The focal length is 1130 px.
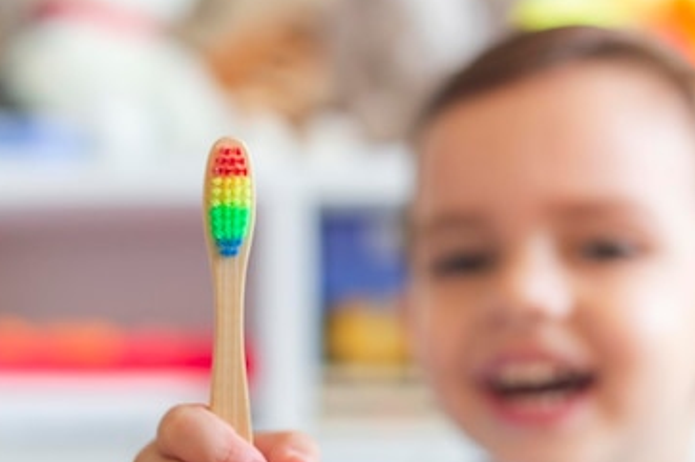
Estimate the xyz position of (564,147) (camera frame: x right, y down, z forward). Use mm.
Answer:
(94, -36, 491)

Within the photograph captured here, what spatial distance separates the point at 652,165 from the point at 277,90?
66 cm

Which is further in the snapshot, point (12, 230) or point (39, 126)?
point (12, 230)

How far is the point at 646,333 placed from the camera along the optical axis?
495 mm

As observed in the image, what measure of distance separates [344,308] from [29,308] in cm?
40

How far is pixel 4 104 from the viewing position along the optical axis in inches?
44.3

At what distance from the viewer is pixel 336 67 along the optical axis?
105 centimetres

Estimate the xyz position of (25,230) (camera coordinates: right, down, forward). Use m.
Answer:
(-0.33, 0.00, 1.17)

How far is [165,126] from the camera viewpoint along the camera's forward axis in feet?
3.47

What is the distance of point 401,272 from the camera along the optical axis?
0.97m

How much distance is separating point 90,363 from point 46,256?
292mm

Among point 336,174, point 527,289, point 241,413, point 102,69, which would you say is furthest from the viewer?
point 102,69

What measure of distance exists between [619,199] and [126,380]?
534 millimetres

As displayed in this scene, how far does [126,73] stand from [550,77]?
2.08 ft

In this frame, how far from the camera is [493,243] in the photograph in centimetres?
49

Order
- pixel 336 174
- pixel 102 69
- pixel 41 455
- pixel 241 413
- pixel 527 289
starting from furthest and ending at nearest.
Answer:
pixel 102 69 → pixel 336 174 → pixel 41 455 → pixel 527 289 → pixel 241 413

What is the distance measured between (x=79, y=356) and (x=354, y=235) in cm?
25

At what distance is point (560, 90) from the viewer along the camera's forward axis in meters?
0.51

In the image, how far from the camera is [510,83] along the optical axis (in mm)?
523

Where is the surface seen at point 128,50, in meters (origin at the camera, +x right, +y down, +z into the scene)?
(-0.21, -0.17, 1.09)

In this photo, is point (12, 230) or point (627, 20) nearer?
point (627, 20)

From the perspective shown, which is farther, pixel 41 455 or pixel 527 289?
pixel 41 455

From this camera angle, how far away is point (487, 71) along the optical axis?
21.5 inches
